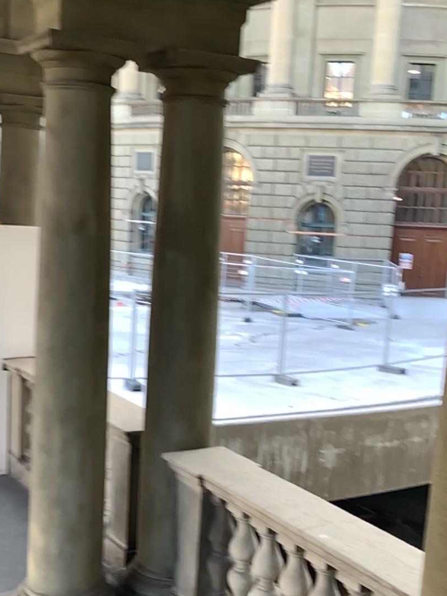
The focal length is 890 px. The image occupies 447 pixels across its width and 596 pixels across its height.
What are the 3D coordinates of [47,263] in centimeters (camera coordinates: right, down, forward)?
(-89, -17, 450)

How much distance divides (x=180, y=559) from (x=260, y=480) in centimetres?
81

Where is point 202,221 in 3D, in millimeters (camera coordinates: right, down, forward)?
(-117, -412, 4853)

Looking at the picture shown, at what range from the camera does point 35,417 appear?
4628 millimetres

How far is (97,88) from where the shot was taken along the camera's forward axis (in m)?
4.47

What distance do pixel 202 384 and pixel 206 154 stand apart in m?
1.26

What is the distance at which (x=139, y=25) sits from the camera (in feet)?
14.8

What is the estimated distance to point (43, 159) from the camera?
4485mm

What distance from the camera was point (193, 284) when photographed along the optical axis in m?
4.89

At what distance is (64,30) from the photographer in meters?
4.34

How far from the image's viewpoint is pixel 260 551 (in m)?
4.26

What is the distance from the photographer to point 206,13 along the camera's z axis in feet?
15.3

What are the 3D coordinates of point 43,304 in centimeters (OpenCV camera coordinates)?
(-92, 4, 454)

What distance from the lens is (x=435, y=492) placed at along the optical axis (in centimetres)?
214
